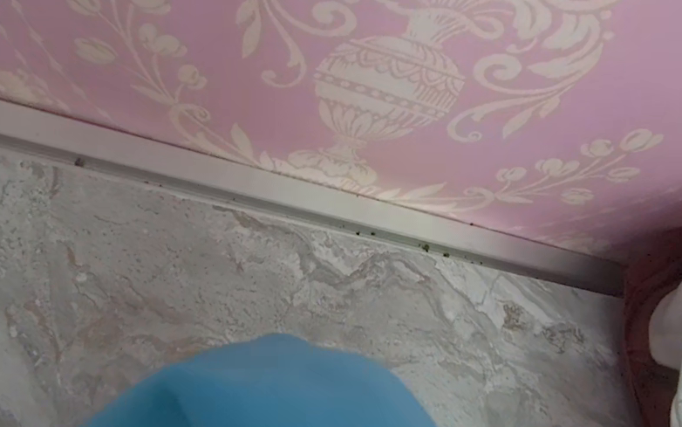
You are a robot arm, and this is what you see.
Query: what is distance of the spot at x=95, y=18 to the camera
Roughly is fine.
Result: Approx. 30 centimetres
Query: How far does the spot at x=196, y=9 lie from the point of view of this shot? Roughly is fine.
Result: Approx. 29 centimetres
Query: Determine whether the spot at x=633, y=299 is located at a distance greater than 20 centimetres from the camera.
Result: Yep
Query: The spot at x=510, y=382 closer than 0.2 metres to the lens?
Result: Nope
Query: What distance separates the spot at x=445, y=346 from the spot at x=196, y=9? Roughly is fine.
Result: Approx. 26 centimetres
